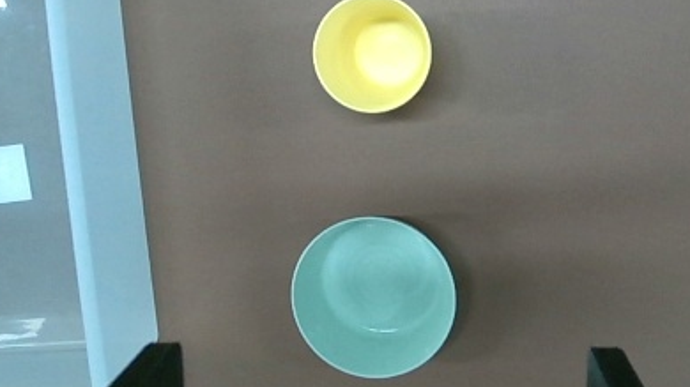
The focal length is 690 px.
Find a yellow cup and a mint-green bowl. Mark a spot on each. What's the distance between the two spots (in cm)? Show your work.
Yellow cup: pixel (374, 39), depth ≈ 51.4 cm
Mint-green bowl: pixel (374, 281), depth ≈ 54.1 cm
Offset across the image ≈ 18.9 cm
Depth offset = 54.1 - 51.4 = 2.7 cm
Distance = √(offset across the image² + depth offset²) = √(18.9² + 2.7²) = 19.1 cm
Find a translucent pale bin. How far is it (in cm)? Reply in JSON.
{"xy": [7, 303], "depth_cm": 55.8}
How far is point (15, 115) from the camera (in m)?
0.544
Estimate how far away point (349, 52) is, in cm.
50.4
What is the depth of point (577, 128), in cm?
51.7
